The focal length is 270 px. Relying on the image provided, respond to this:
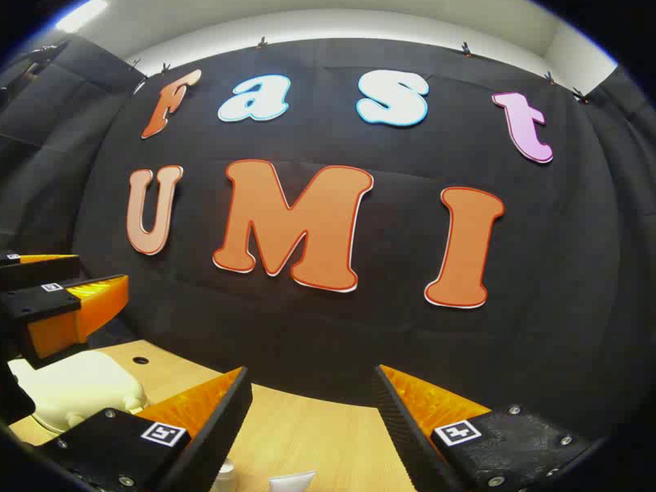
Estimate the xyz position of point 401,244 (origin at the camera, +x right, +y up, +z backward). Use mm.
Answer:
(78, 2, -268)

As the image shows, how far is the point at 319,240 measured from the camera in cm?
28.2

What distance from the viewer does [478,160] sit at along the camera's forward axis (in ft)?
0.824

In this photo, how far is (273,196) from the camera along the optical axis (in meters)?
0.293

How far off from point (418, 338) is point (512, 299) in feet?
0.411

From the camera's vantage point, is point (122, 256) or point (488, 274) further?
point (122, 256)

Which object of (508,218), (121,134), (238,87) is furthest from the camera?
(121,134)

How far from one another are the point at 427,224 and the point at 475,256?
0.068m

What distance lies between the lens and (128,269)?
1.171 feet

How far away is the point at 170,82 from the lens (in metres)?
0.395

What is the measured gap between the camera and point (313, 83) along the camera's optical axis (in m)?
0.296

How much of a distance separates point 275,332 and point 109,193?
19.20 inches

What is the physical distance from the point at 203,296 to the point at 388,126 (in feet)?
1.105

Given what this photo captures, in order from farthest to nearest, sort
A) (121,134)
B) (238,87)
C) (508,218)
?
(121,134)
(238,87)
(508,218)

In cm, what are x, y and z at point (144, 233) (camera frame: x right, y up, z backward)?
(-29.0, 2.5, -34.1)

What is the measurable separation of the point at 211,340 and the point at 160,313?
0.342 ft

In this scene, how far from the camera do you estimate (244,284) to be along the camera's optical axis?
30.2 cm

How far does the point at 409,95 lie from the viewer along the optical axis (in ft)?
0.871

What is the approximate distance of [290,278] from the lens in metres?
0.290

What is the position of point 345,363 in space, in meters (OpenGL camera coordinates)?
(0.023, -0.159, -0.284)

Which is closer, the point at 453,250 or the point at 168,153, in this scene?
the point at 453,250

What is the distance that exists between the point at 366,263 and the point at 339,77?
28.5 centimetres

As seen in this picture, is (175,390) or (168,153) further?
(168,153)
